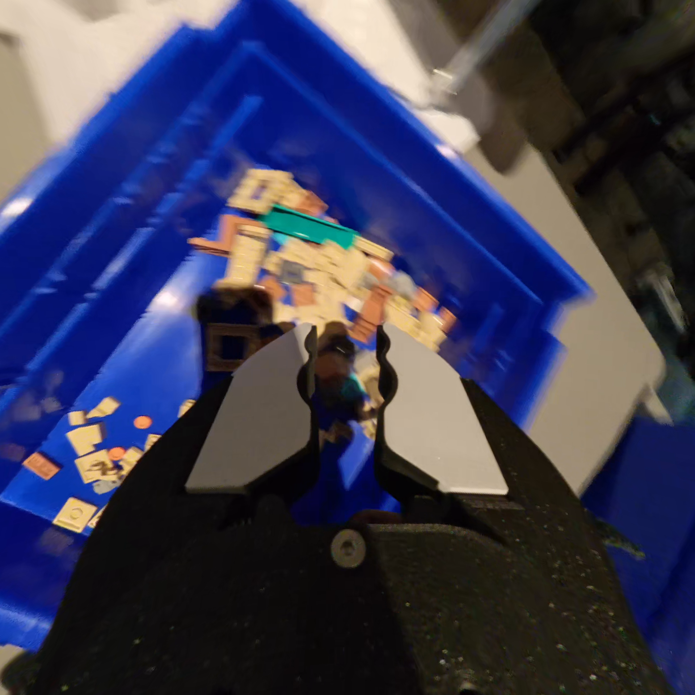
How far from the camera would you say pixel (417,400) is?
a) 0.09 m
b) 0.17 m
Answer: a) 0.09 m
Camera distance of pixel (234,412)?
a) 0.44 m
b) 0.25 m
c) 0.08 m
d) 0.14 m
Answer: c) 0.08 m
Let me know the depth of pixel (676,559).
a) 0.45 m
b) 0.22 m
Answer: b) 0.22 m
Relative to the camera, is pixel (681,255) nearer than pixel (517,58)?
a) Yes
b) No
Answer: b) No
